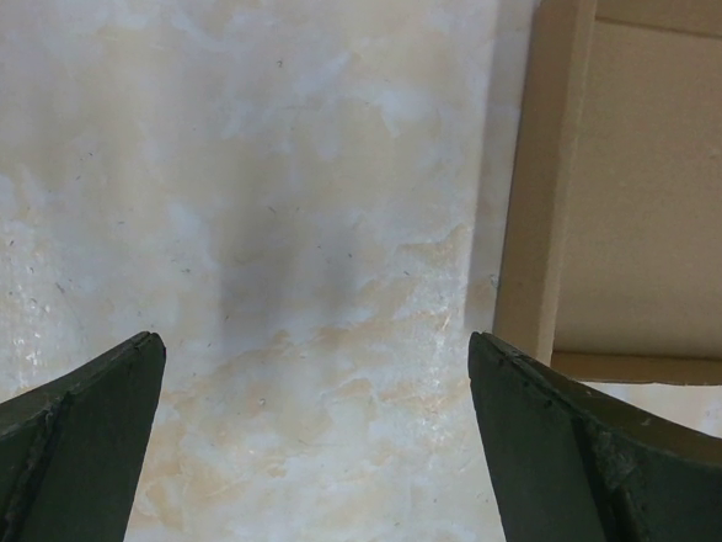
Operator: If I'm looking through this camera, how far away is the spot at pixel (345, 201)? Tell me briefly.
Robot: Depth: 197mm.
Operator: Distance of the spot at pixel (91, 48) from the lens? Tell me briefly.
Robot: Around 171mm.
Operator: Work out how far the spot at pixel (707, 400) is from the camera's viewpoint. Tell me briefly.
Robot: 244mm.
